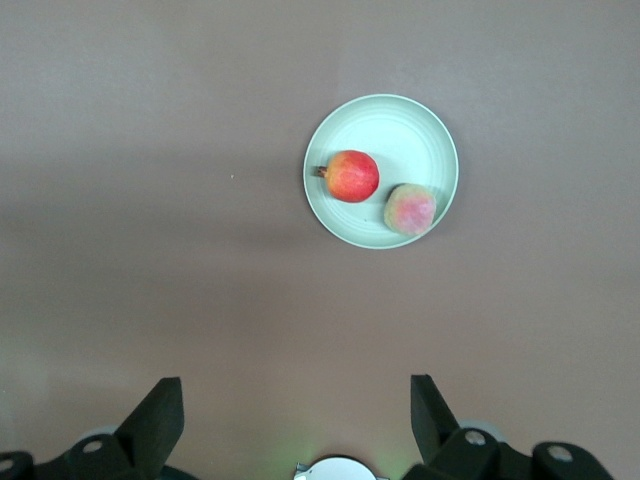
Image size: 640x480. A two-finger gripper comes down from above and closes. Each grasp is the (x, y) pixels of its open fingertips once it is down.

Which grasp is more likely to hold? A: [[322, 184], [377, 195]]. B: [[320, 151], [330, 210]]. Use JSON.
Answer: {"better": "A", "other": "slips"}

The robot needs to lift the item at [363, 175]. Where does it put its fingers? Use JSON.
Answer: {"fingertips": [[323, 165], [382, 187]]}

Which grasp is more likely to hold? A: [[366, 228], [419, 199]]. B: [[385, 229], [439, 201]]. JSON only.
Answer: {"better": "B", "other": "finger_hits_object"}

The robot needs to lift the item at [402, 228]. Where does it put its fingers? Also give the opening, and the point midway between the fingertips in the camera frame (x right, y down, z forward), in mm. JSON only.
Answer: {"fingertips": [[381, 223], [437, 194]], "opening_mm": 90, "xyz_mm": [125, -47, 562]}

